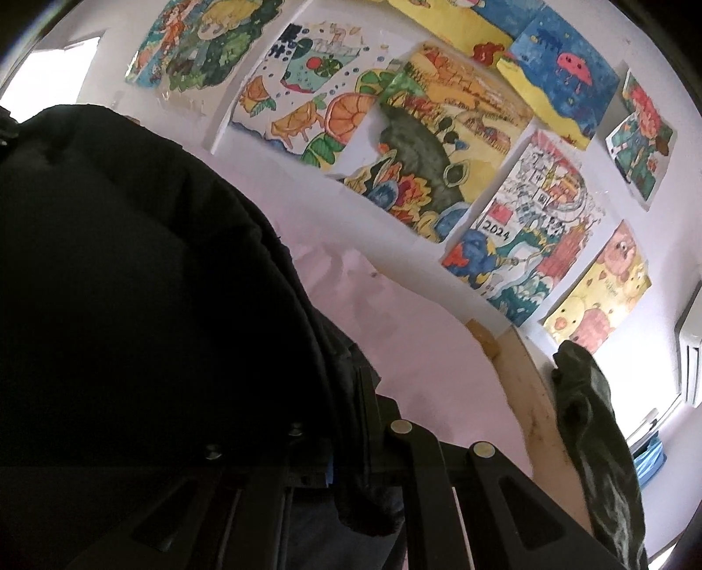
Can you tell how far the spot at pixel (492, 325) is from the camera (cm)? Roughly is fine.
54
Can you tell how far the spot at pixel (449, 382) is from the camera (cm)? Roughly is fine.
29
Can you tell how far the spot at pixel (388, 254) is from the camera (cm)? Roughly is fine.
52
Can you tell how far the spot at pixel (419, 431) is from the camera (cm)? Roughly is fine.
7
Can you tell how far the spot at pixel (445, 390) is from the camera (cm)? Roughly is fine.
27
